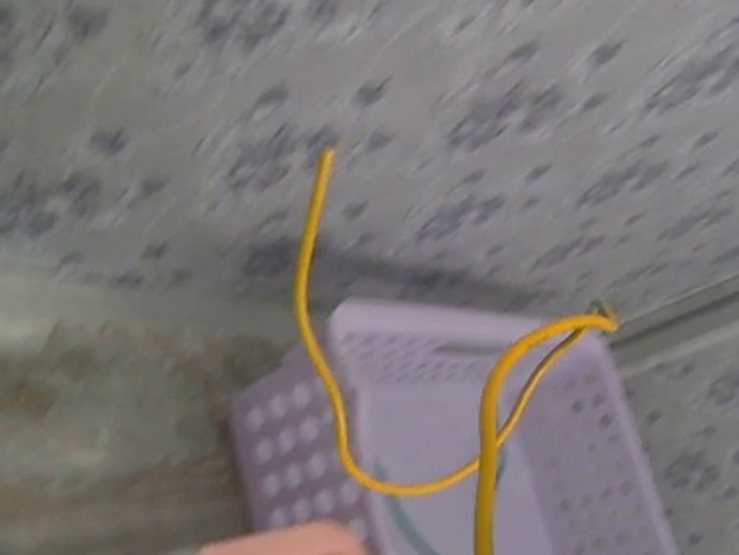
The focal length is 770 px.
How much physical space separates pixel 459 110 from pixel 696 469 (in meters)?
0.506

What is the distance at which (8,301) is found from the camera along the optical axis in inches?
12.20

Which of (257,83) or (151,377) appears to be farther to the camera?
(151,377)

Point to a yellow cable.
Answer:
(485, 510)

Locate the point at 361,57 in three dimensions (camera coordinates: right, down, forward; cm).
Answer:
(-0.2, -7.0, 25.3)

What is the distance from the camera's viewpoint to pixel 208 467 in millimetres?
336

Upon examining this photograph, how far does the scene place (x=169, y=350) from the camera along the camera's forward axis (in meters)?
0.352

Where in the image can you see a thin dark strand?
(420, 546)

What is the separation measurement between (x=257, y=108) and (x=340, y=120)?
3.1 cm

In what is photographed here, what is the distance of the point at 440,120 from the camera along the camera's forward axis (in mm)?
297

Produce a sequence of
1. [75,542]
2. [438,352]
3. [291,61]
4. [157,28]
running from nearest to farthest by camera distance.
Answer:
1. [157,28]
2. [291,61]
3. [75,542]
4. [438,352]

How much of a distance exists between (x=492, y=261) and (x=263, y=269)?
141 millimetres

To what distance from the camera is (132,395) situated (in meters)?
0.327

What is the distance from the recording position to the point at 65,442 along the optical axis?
0.298 meters

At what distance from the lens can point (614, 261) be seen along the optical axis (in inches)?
20.01

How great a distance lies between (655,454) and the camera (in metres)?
0.683

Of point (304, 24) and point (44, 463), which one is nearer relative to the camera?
point (304, 24)

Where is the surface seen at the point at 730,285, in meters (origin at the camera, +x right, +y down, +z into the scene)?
(0.307, 0.006, 0.622)

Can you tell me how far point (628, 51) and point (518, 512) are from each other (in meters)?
0.309
